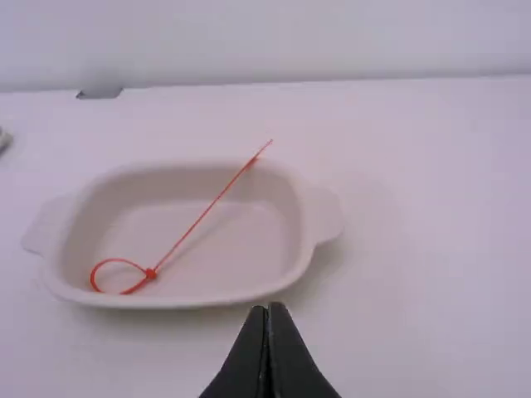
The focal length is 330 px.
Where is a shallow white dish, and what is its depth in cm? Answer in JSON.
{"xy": [251, 248], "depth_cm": 28.1}
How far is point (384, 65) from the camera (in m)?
0.516
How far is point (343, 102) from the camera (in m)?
0.463
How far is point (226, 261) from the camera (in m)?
0.272
